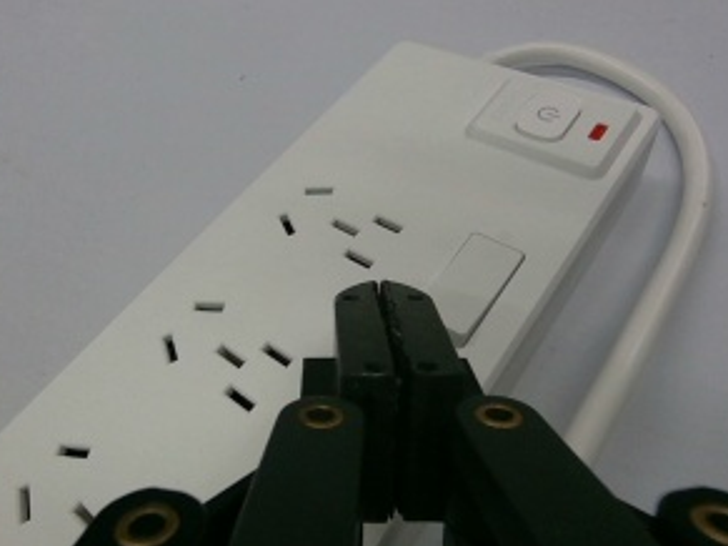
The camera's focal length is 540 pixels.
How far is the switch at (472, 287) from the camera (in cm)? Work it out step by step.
True size ~ 1.3 cm
Edge pixels: (445, 268), (492, 301)
Size in the image = sqrt((492 - 445)**2 + (301 - 268)**2) = 57 px
Depth = focal length * true size / size in the image = 540 * 1.3 / 57 = 12.3 cm
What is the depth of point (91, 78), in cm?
24.6
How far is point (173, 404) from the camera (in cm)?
12.0
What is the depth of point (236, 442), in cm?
11.2
